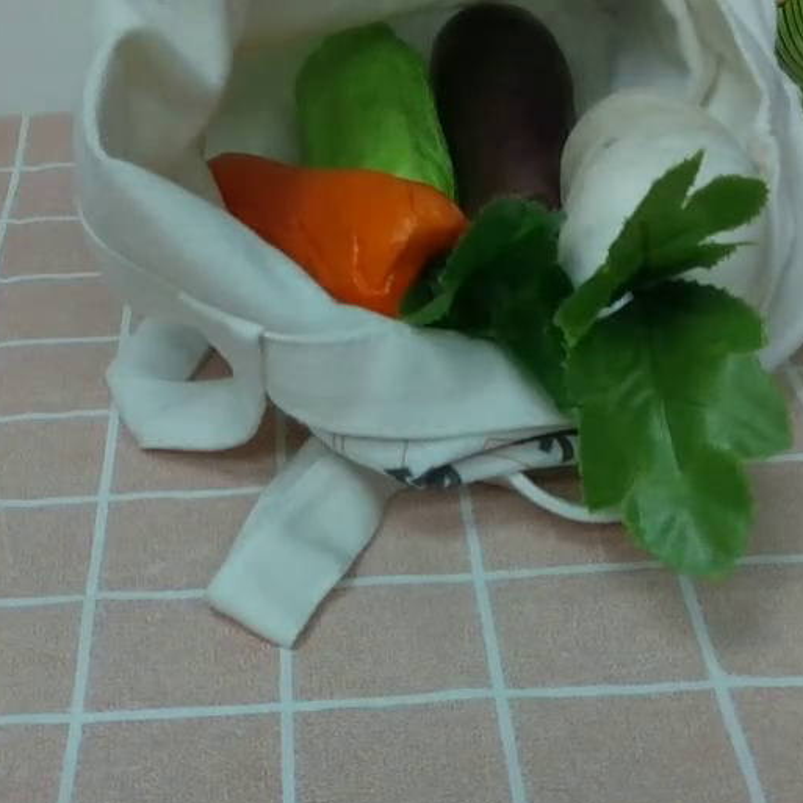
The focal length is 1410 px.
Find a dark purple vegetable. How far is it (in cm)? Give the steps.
Pixel: (498, 58)
Edge pixels: (438, 112), (574, 102)
Size in pixels = √((574 - 438)² + (112 - 102)²) = 136 px
Physical size ≈ 4.1 cm
Distance from the camera = focal length · physical size / size in pixels = 1410 · 4.1 / 136 = 42.5 cm
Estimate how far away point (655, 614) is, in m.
0.327
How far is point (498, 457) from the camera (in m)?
0.332
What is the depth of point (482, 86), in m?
0.428
